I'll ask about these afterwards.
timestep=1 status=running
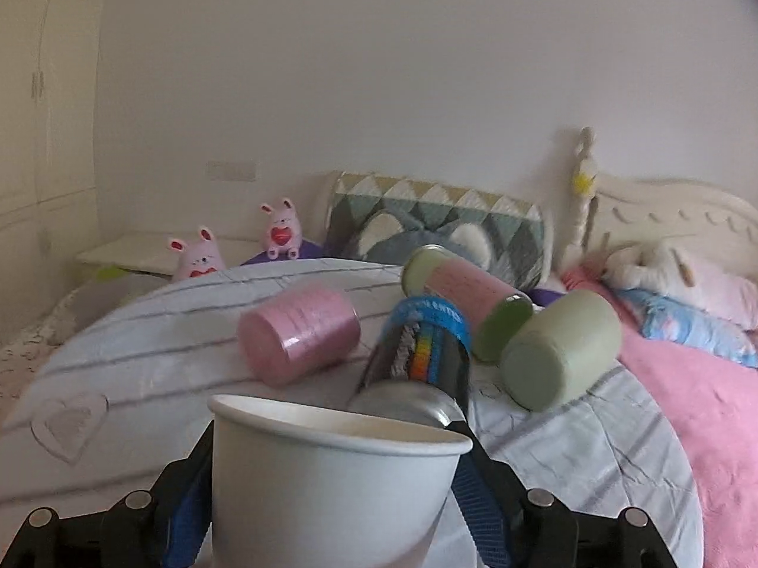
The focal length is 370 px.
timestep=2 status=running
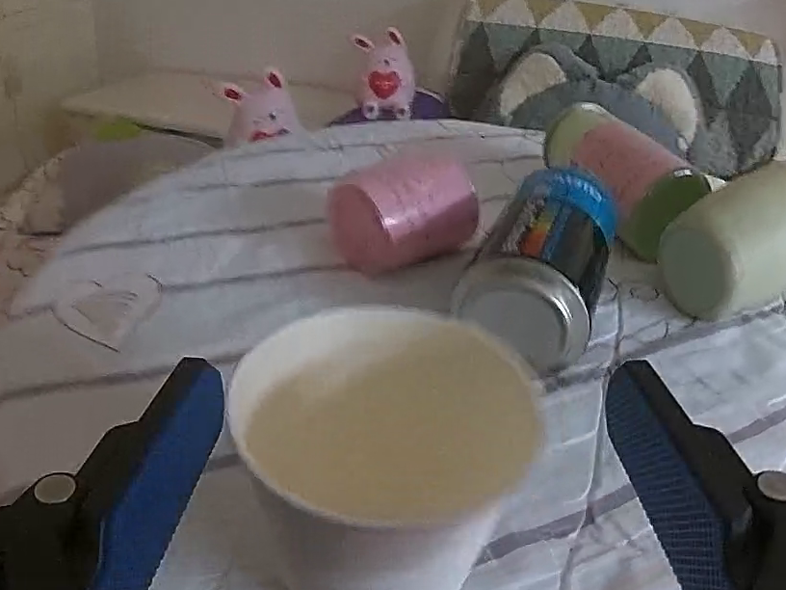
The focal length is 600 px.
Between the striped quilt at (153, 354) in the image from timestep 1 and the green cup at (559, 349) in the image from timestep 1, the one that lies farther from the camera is the striped quilt.
